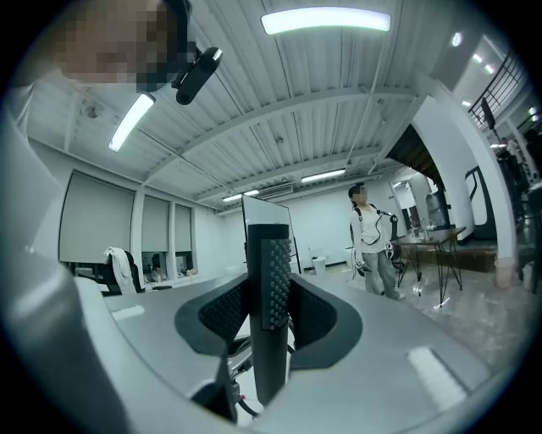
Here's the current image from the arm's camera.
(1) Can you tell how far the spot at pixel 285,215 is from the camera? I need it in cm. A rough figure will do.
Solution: I'd say 228 cm.
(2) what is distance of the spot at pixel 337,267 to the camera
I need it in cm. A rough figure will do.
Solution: Estimated at 344 cm.
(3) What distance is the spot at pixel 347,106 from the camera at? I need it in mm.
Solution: The depth is 1531 mm.
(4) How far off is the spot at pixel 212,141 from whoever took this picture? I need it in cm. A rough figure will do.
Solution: Approximately 173 cm.
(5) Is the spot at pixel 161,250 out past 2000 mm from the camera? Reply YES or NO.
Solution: YES
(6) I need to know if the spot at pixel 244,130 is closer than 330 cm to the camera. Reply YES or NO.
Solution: YES
